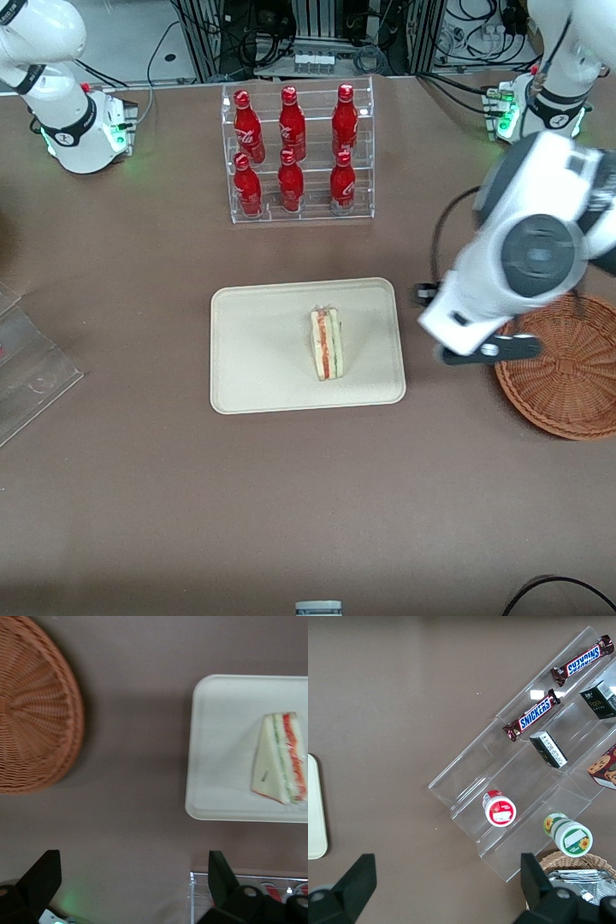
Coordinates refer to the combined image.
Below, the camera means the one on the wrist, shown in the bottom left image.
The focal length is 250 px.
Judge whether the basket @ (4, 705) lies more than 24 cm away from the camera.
Yep.
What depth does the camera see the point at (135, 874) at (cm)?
About 57.6 cm.
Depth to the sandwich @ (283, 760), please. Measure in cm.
About 37.0 cm.
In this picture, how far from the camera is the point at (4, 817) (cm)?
About 52.6 cm.
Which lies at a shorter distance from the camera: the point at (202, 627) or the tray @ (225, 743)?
The point at (202, 627).
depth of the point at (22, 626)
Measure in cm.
About 31.7 cm.
